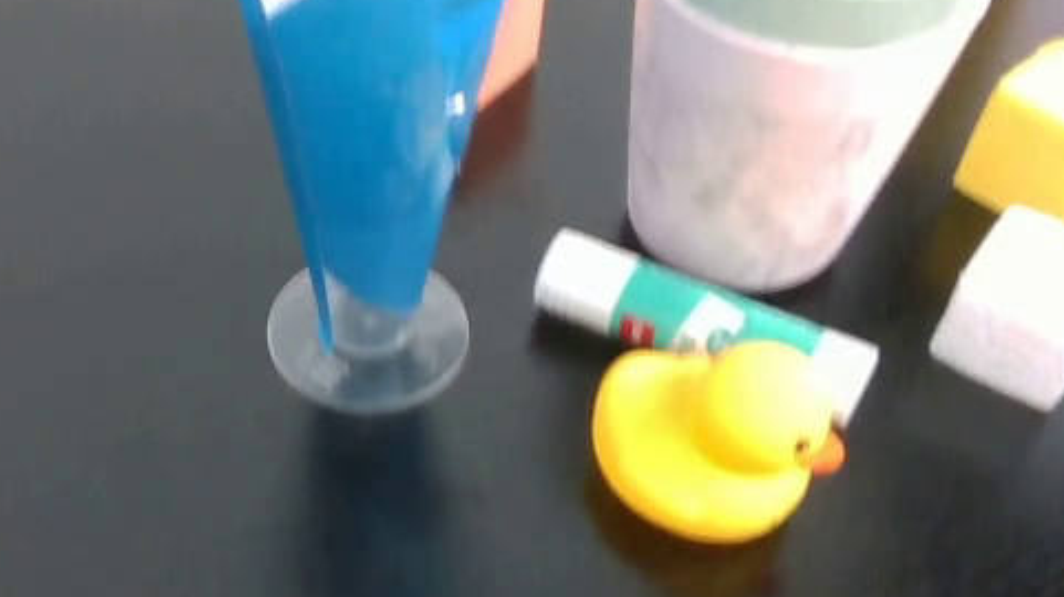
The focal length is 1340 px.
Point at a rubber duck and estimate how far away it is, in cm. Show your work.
Location: (708, 441)
Opposite edges: (596, 453), (836, 434)
Size in the image = √((836 − 596)² + (453 − 434)²) = 241 px
Physical size ≈ 5.2 cm
Depth = focal length × physical size / size in the image = 1340 × 5.2 / 241 = 28.9 cm
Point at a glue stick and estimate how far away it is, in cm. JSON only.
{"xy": [700, 315], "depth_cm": 32.4}
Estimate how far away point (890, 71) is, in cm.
28.5
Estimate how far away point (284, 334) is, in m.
0.342
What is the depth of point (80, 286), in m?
0.355
